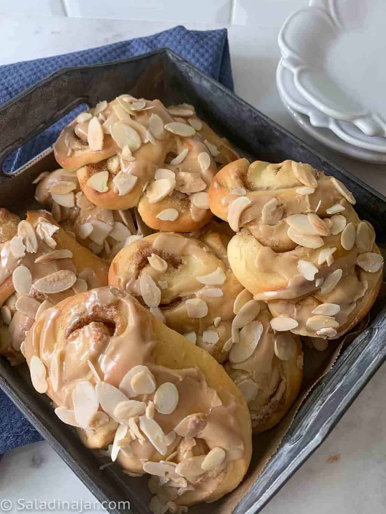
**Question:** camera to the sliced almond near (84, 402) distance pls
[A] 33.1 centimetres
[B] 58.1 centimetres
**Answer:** A

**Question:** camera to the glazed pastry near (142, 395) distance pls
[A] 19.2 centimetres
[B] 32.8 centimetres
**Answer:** B

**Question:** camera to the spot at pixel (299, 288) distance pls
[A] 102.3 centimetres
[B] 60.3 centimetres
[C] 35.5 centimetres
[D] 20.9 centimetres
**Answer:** C

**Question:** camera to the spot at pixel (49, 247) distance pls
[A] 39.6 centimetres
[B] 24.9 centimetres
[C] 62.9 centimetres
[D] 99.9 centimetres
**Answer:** A

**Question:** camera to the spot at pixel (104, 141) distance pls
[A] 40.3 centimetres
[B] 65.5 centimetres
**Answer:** A

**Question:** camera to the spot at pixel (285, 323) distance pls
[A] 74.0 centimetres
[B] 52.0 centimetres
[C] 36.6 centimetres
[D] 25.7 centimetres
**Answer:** C

